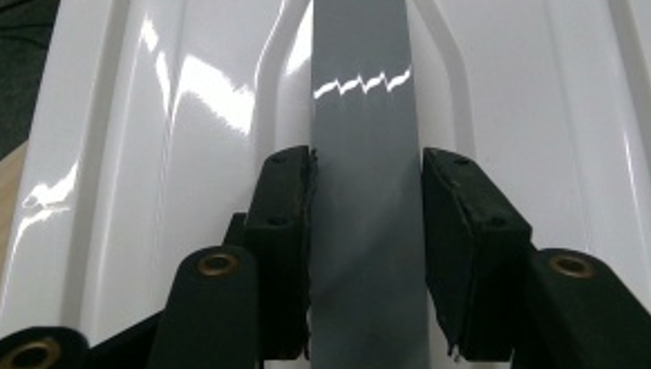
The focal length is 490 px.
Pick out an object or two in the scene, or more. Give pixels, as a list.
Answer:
- grey handle bar (363,121)

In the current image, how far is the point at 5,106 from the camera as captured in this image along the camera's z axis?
3.861 ft

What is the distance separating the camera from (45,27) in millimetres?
1252

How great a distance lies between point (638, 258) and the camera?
0.316 feet

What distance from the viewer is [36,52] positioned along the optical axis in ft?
4.017

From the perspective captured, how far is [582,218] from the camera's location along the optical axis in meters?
0.099
